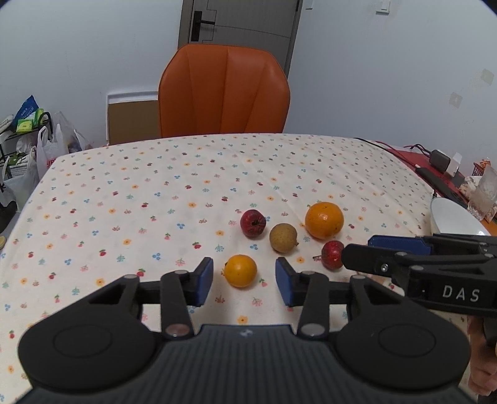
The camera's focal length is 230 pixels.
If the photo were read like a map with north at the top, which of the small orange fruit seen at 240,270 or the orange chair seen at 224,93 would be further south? The small orange fruit
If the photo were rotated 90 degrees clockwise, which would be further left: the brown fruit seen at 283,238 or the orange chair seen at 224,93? The brown fruit
